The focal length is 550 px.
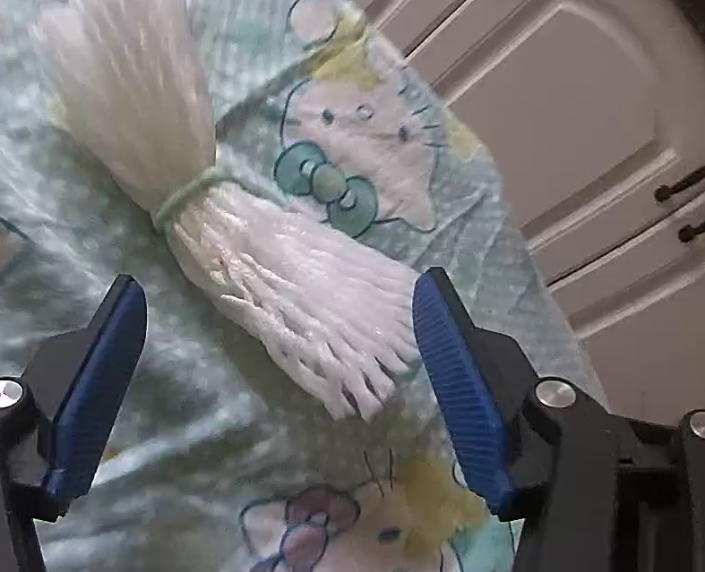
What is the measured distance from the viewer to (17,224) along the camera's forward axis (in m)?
0.115

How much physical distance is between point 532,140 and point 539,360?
52.5 centimetres

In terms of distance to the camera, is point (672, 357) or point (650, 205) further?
point (672, 357)

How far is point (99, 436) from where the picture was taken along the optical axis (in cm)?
8.6

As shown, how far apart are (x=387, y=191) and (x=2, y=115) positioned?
0.150 m

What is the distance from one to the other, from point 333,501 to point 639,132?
0.634m

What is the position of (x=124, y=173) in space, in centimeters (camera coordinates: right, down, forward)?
(-6.3, -3.0, 14.1)

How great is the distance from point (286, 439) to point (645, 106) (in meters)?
0.637

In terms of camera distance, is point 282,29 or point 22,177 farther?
point 282,29

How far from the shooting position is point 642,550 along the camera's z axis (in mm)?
70

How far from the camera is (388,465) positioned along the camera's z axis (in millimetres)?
174

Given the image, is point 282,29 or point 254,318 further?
point 282,29

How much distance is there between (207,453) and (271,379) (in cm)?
2.9

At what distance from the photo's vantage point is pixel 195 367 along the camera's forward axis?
14.1cm

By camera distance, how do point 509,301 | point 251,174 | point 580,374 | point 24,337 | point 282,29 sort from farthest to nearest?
point 580,374
point 509,301
point 282,29
point 251,174
point 24,337

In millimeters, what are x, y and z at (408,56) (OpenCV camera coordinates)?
(87, -329, 753)

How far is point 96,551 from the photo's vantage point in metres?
0.109

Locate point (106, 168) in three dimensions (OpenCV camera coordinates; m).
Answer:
(-0.070, -0.032, 0.144)

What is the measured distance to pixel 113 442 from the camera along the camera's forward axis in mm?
122

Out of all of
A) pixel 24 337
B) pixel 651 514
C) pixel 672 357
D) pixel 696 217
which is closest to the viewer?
pixel 651 514

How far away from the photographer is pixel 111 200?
0.472ft

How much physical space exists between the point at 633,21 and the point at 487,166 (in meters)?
0.468

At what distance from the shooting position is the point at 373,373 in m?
0.143
